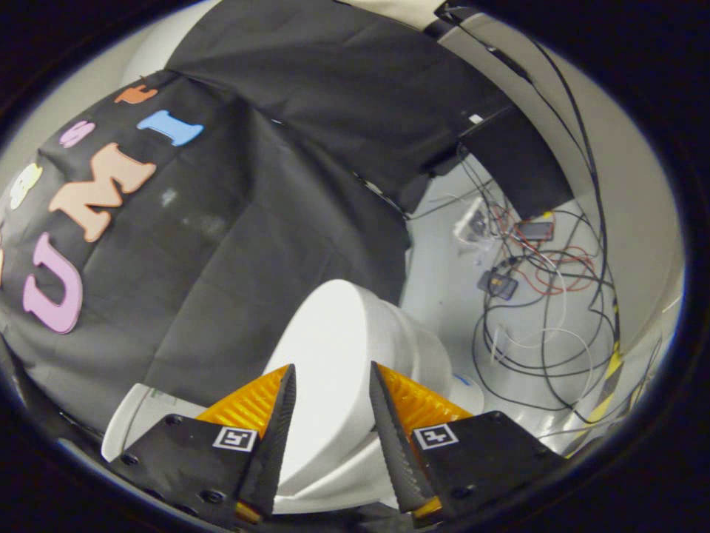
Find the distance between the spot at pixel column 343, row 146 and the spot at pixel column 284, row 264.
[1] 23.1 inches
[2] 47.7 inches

1

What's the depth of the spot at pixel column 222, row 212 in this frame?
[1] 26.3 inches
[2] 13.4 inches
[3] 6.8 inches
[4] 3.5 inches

1

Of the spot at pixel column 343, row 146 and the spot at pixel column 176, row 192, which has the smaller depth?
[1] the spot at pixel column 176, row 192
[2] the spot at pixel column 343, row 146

1

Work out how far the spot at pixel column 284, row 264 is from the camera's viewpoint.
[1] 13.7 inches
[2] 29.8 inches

2

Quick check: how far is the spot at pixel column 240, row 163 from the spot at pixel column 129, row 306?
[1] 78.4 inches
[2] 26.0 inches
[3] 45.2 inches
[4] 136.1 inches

2

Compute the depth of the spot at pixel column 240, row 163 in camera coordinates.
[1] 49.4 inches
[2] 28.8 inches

2

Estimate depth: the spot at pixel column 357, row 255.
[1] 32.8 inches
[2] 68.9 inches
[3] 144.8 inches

1

